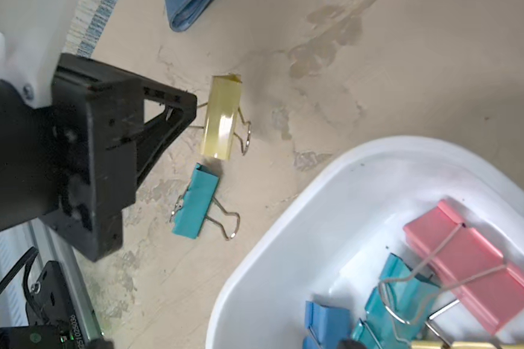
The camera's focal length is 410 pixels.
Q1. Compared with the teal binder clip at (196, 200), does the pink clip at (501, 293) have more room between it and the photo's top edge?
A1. yes

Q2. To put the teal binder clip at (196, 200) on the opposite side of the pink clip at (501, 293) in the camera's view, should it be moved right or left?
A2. right

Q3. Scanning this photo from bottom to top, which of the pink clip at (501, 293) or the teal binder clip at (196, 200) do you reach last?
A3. the teal binder clip

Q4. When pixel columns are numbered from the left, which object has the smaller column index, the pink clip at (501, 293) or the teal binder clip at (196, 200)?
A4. the teal binder clip

